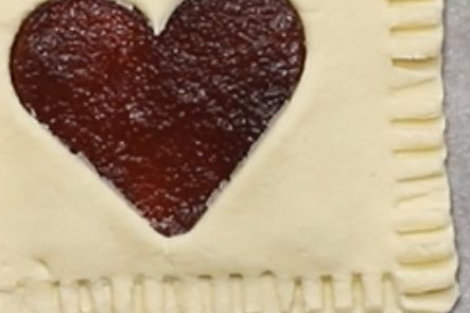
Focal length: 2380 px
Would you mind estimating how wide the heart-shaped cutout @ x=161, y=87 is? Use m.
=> 0.044 metres
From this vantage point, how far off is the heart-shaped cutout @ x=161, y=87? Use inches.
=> 14.9 inches
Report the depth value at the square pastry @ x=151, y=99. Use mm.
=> 378 millimetres
